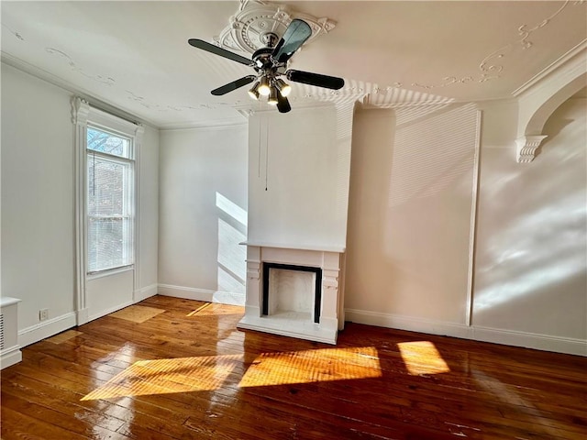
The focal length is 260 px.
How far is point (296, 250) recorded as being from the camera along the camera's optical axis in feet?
10.3

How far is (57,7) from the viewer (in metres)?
1.70

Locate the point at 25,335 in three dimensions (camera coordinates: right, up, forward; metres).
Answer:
(-2.66, -1.15, 2.57)

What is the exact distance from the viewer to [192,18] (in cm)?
176

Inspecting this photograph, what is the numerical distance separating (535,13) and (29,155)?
4263mm

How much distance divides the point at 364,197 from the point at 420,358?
73.1 inches

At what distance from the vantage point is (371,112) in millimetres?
3227

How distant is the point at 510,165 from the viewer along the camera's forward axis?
2873 millimetres

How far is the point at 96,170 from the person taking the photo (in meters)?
3.26

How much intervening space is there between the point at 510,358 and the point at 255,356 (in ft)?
8.51

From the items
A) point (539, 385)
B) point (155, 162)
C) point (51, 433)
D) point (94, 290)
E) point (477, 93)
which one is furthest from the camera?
point (155, 162)

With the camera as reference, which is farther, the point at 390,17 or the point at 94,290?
the point at 94,290

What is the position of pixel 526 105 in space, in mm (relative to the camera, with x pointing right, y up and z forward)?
(2428, 1192, 2699)

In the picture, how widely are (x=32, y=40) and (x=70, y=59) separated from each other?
26cm

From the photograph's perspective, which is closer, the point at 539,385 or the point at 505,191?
the point at 539,385

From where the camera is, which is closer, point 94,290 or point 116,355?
point 116,355

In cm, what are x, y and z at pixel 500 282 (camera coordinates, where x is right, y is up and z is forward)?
(236, -72, 295)

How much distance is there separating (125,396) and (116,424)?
280mm

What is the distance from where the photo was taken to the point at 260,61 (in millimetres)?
1728

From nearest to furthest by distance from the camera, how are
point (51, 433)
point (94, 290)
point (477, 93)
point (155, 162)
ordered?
1. point (51, 433)
2. point (477, 93)
3. point (94, 290)
4. point (155, 162)

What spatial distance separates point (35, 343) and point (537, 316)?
5334 millimetres

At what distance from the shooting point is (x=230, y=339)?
2879mm

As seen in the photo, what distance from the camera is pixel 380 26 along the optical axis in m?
1.77
